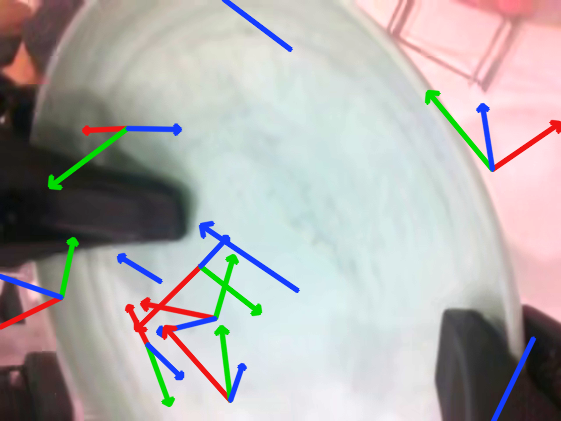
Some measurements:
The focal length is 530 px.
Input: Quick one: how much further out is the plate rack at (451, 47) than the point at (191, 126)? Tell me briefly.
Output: Around 16 cm deeper.
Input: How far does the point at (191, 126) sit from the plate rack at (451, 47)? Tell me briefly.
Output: I get 22 cm.
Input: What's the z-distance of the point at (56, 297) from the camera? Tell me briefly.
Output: I'd say 22 cm.
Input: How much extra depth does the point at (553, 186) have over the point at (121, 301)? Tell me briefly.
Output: About 6 cm further away.
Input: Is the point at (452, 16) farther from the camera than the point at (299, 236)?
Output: yep
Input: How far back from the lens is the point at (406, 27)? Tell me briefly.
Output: The depth is 37 cm.
